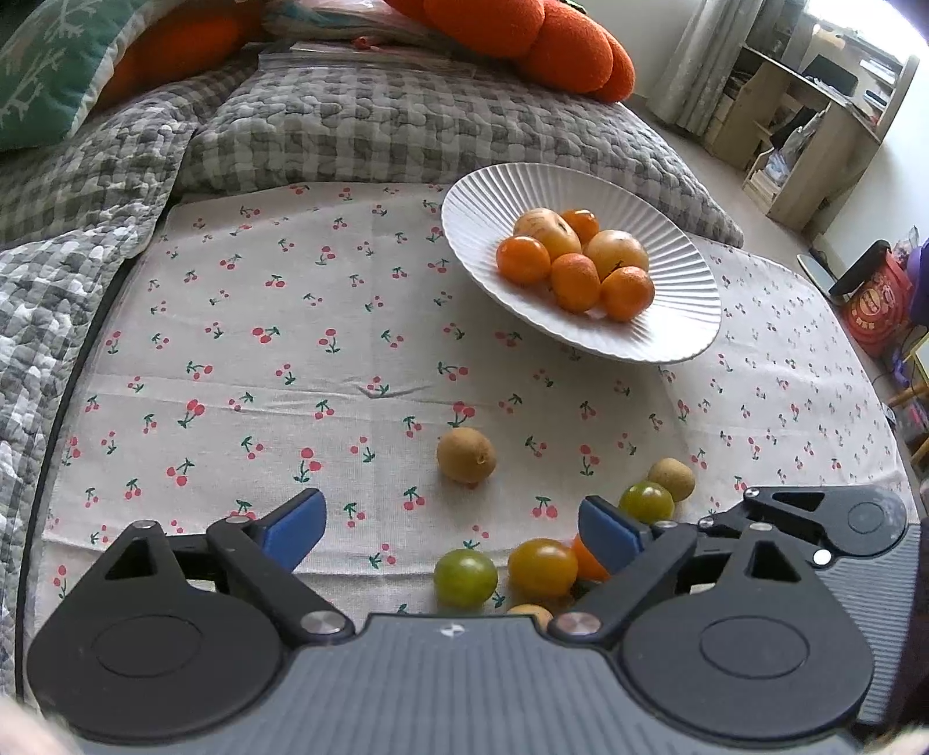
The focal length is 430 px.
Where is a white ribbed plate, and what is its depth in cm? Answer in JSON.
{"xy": [580, 343], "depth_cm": 22.1}
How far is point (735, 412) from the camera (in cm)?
28.3
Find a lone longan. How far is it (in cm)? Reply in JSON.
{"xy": [465, 456], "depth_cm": 20.5}
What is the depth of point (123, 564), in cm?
6.6
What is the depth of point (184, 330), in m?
0.239
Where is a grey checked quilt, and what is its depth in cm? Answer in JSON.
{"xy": [378, 134], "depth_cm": 31.6}
